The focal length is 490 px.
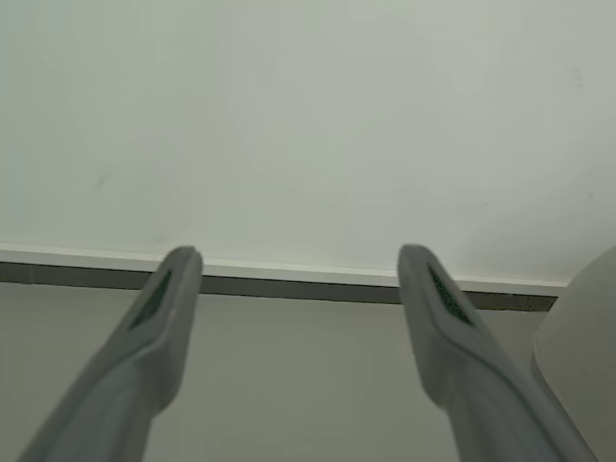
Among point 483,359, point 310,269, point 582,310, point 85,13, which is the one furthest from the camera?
point 310,269

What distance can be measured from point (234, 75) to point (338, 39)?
0.453 feet

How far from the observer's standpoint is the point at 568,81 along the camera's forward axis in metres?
0.69

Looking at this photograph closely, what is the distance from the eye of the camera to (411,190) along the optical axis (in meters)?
0.76

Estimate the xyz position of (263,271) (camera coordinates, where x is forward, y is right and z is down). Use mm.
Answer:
(782, -70, 65)

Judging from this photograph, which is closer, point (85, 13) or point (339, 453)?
point (85, 13)

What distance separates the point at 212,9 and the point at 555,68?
18.38 inches

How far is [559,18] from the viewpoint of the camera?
2.094 ft

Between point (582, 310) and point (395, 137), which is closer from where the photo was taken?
point (582, 310)

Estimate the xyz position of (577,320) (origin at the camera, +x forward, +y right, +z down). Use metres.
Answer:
(0.616, 0.334, 0.111)

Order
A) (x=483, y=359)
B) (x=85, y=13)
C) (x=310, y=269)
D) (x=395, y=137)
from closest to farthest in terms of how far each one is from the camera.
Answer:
(x=483, y=359)
(x=85, y=13)
(x=395, y=137)
(x=310, y=269)

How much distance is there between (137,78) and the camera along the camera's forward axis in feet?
1.94

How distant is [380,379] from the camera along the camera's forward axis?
0.74 metres

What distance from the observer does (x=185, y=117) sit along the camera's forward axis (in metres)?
0.63

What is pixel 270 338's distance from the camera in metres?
0.76

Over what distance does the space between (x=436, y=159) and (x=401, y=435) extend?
392 mm

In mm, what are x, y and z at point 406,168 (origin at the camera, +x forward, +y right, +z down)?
(732, 146, -92)

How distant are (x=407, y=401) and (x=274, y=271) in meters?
0.28

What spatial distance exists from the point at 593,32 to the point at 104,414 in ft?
2.55

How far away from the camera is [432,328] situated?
8.6 centimetres

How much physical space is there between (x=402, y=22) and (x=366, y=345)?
18.79 inches

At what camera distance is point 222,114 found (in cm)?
63.7

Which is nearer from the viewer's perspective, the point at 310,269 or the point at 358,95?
the point at 358,95
